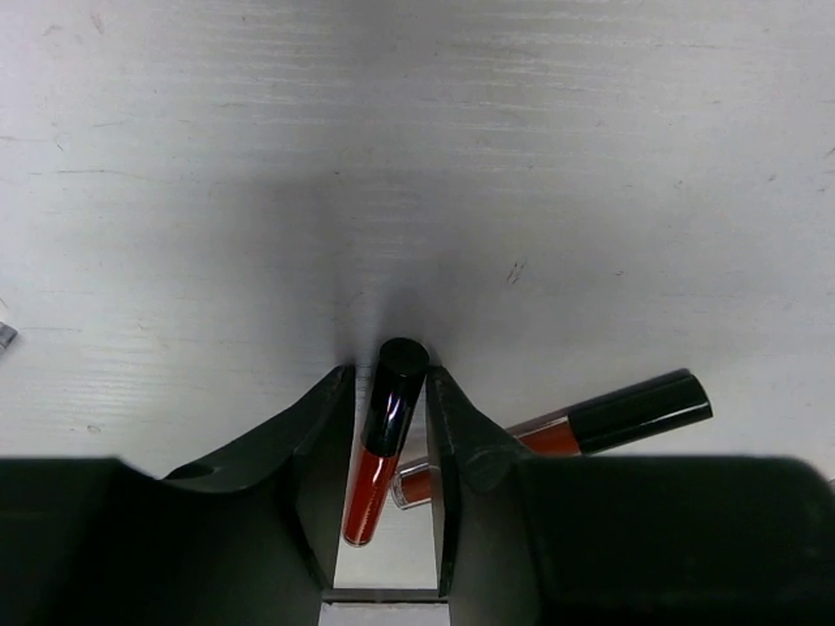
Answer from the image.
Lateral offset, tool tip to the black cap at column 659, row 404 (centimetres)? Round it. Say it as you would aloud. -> Right eight centimetres
